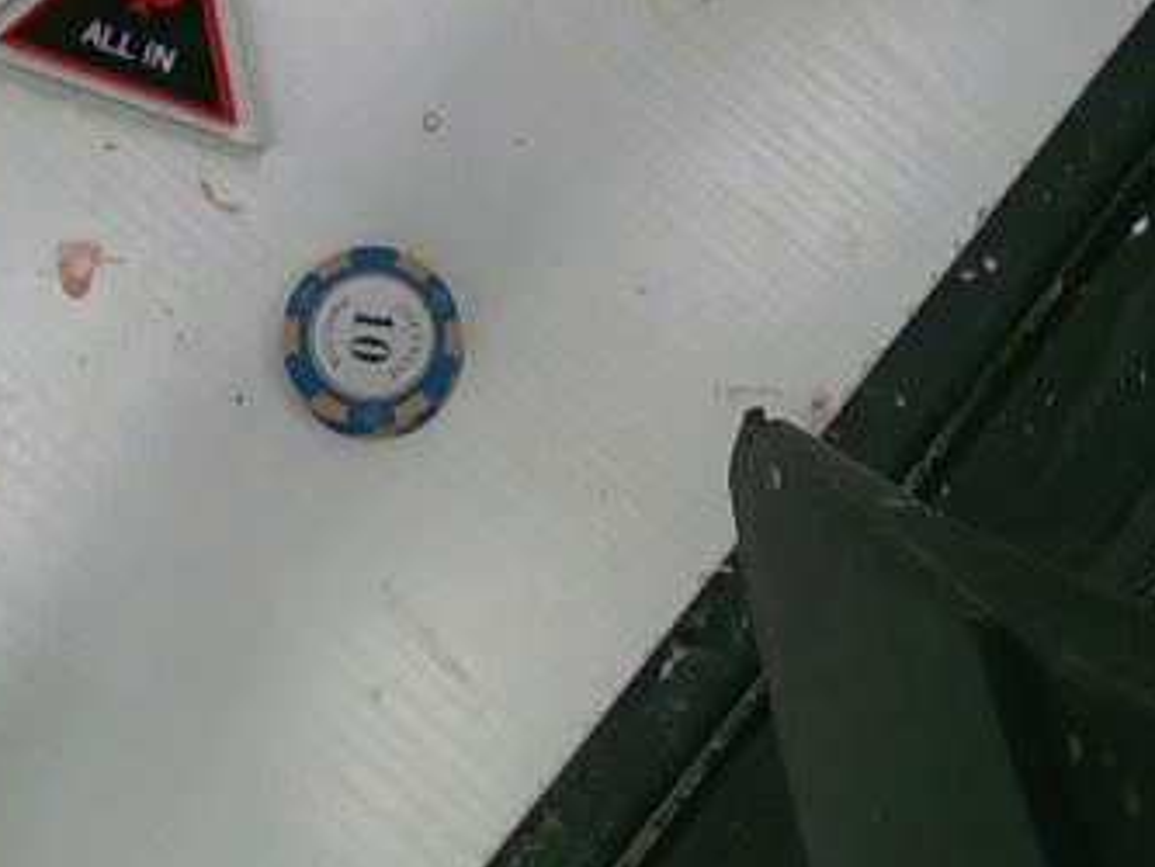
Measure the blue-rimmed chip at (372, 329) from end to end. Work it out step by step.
Actual size ≈ 4.2 cm
Edges: (372, 247), (372, 435)
Size in pixels = 435 − 247 = 188 px
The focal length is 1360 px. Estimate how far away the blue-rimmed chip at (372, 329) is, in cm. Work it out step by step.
Distance from the camera = focal length × actual size ÷ size in pixels = 1360 × 4.2 ÷ 188 = 30.4 cm
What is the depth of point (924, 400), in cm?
32.2
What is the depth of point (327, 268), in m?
0.30
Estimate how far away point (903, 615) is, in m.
0.10
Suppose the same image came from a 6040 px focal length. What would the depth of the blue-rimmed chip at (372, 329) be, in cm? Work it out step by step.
Distance from the camera = focal length × actual size ÷ size in pixels = 6040 × 4.2 ÷ 188 = 134.9 cm
